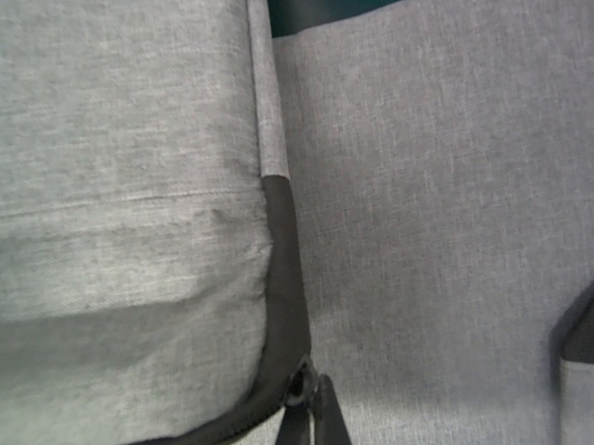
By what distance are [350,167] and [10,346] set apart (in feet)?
0.410

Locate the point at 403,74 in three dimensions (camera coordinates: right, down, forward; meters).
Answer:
(0.048, -0.062, 0.132)

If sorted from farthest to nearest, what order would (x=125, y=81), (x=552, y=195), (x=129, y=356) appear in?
(x=552, y=195) > (x=125, y=81) > (x=129, y=356)

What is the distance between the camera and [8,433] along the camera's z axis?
0.070 m

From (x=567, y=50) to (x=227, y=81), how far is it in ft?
0.473

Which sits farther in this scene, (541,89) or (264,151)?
(541,89)

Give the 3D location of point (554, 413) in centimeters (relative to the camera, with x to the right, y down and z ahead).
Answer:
(10.3, 7.2, 11.3)

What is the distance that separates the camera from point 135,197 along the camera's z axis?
0.088 m

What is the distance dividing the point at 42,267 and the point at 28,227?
12mm

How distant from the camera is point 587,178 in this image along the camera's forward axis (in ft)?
0.394

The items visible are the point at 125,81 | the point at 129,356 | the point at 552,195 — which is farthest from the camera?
the point at 552,195

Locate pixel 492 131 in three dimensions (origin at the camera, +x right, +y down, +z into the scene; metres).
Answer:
(0.085, -0.036, 0.126)

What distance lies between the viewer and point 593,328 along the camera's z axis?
11.0 centimetres

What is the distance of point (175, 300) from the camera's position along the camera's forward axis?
84 millimetres

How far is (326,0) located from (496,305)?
150 mm

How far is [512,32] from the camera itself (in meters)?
0.129

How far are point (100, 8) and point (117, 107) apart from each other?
0.035 meters

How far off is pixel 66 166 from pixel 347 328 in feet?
0.386

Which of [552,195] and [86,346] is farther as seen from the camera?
[552,195]

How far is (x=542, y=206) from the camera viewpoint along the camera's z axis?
0.398ft

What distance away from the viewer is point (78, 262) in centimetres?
8.6

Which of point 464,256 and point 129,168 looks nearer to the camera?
point 129,168

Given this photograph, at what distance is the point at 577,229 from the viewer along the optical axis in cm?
11.9
